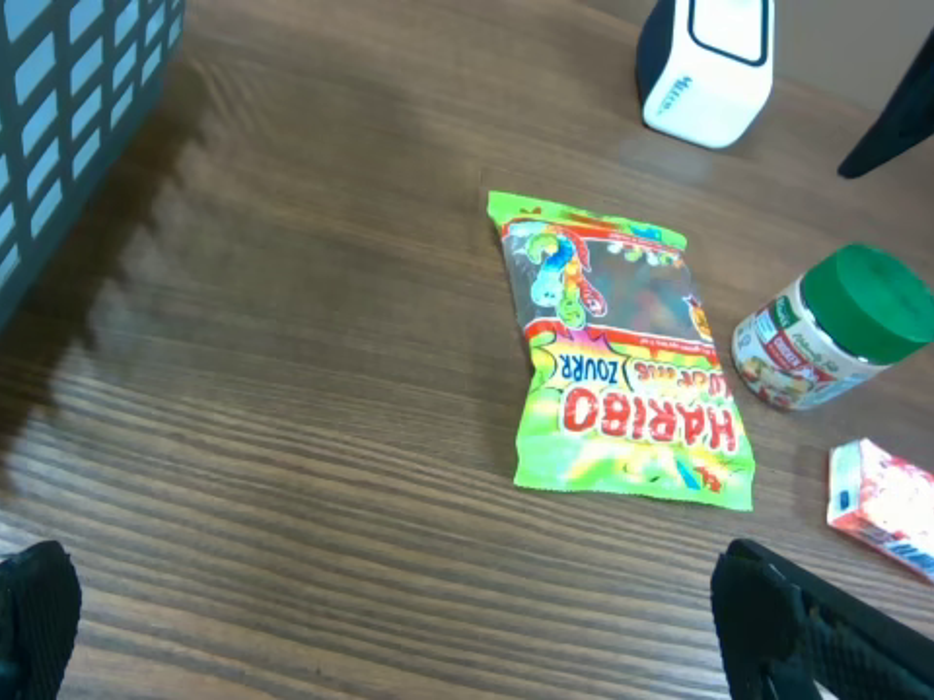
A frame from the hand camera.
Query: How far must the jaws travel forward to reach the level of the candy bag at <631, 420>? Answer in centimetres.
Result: 19.9cm
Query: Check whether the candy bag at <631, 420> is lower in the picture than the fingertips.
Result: no
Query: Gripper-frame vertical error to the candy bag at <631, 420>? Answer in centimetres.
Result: down 9.9cm
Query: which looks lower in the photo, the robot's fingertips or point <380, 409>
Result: the robot's fingertips
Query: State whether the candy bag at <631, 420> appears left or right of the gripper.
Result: right
